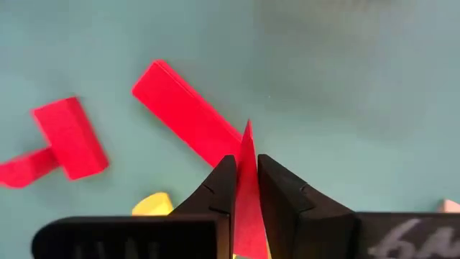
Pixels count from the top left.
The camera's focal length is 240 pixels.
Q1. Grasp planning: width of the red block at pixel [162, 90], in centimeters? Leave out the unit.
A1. 3.2

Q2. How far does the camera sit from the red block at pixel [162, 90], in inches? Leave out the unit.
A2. 6.3

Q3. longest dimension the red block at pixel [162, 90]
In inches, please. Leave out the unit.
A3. 3.2

